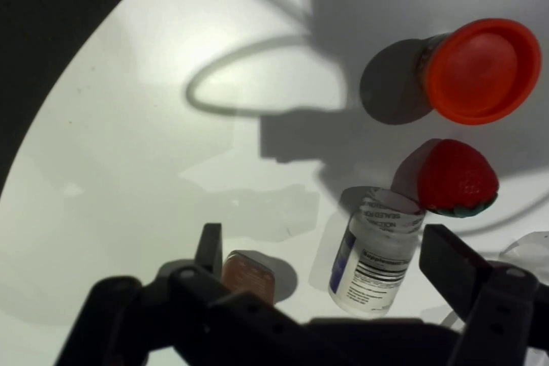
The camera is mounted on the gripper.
| length (the white bottle) | 88 millimetres |
| straight-line distance the red strawberry toy seen at column 457, row 178 to the white bottle seen at column 380, row 240 | 59 millimetres |
| the white bottle distance to camera | 238 millimetres |
